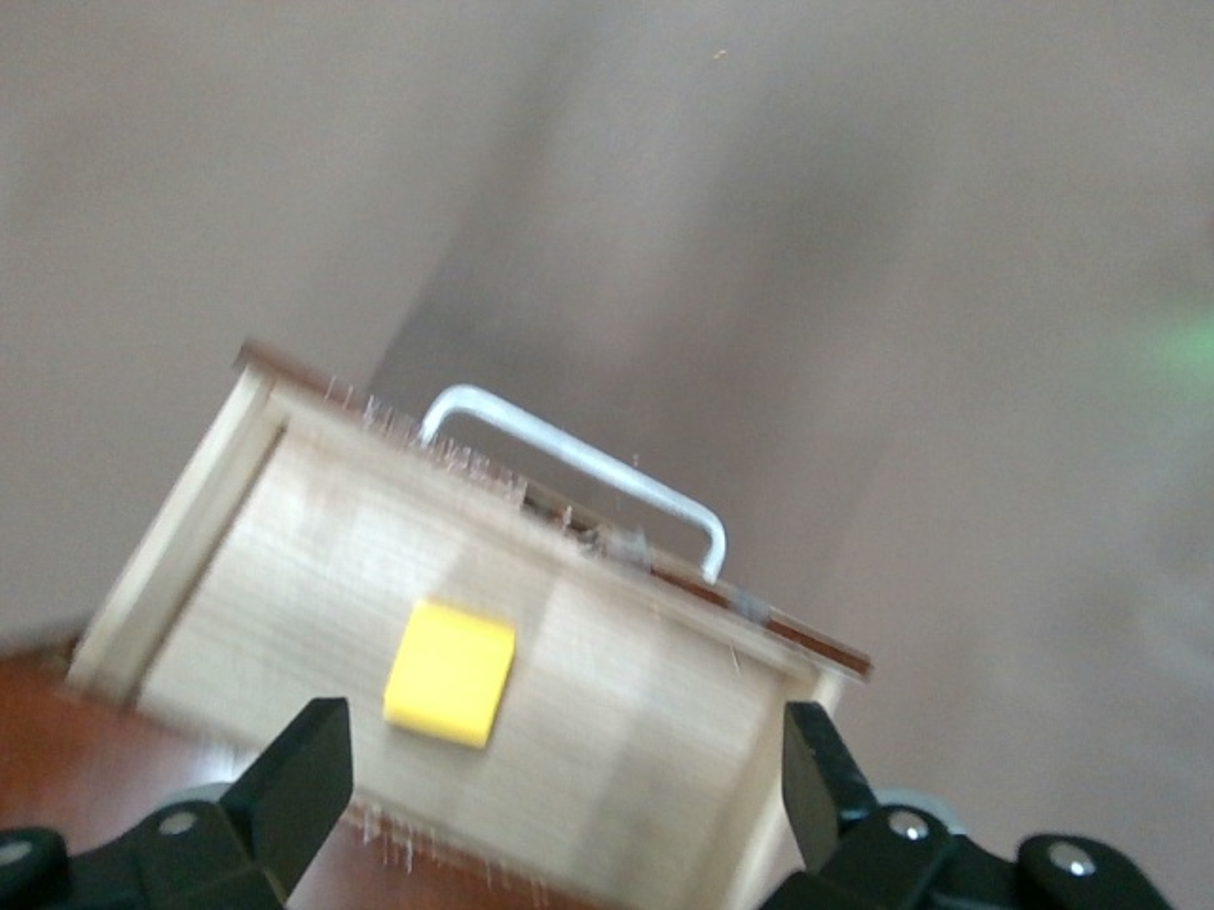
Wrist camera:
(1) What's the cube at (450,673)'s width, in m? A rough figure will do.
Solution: 0.05 metres
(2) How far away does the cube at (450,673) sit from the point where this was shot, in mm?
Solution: 341 millimetres
